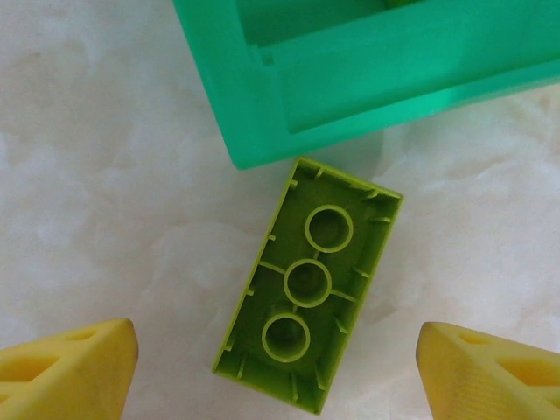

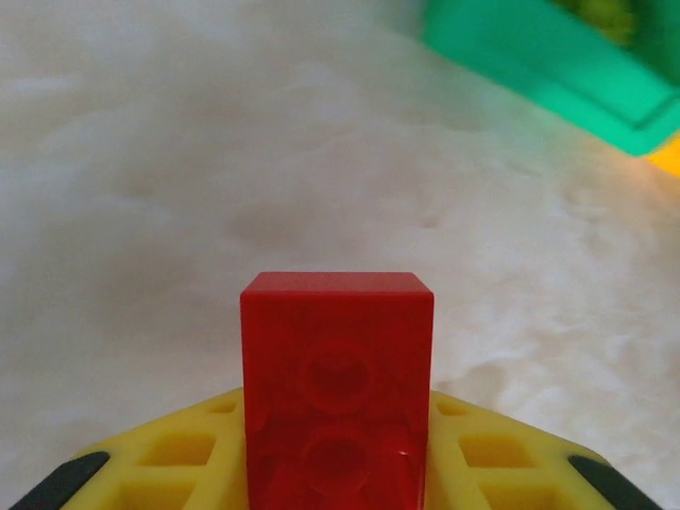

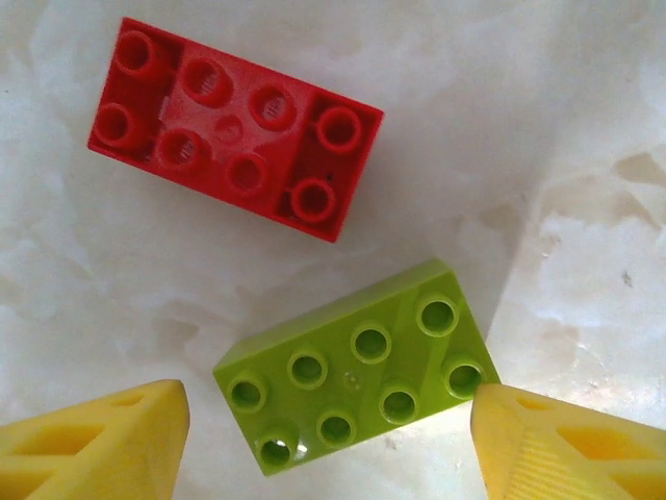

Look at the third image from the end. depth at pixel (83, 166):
11.8 centimetres
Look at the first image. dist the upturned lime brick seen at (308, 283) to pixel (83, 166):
8.6 centimetres
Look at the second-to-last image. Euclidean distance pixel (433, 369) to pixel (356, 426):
11.2 centimetres
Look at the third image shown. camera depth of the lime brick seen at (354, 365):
9.9 centimetres
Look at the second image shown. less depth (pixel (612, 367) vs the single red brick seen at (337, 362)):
The single red brick seen at (337, 362)
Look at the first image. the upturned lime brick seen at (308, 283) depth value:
10.4 centimetres
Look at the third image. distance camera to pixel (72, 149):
11.6 centimetres
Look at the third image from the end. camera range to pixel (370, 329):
11.4 centimetres
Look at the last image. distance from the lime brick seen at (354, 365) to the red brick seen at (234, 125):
6.2 centimetres
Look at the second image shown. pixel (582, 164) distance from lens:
21.1 centimetres
